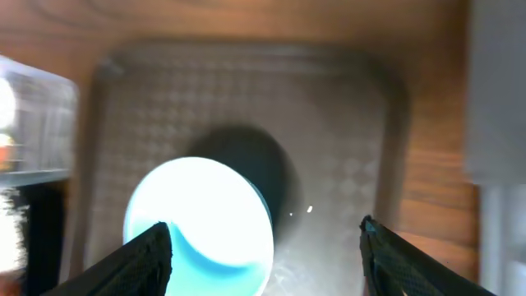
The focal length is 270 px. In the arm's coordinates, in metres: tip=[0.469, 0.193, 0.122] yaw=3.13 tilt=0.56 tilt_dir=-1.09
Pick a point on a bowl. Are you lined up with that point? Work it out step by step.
Bowl: pixel (201, 222)
Spot straight below the gripper: (305, 198)
Error right in the image ~ -0.092 m
Error up in the image ~ -0.025 m
Image right, in the arm's axes = (cos(yaw), sin(yaw)) = (cos(3.13), sin(3.13)) = (-1.000, 0.012)
Image up, in the arm's axes = (-sin(yaw), cos(yaw)) = (-0.012, -1.000)
Move = error right * image right + error up * image up = -0.092 * (-1.000, 0.012) + (-0.025) * (-0.012, -1.000) = (0.092, 0.024) m
New position = tip + move = (0.469, 0.193) + (0.092, 0.024) = (0.561, 0.217) m
Length of the move = sqrt(0.092**2 + 0.024**2) = 0.095 m
Lined up (within 0.02 m)? 0.095 >= 0.02, so no
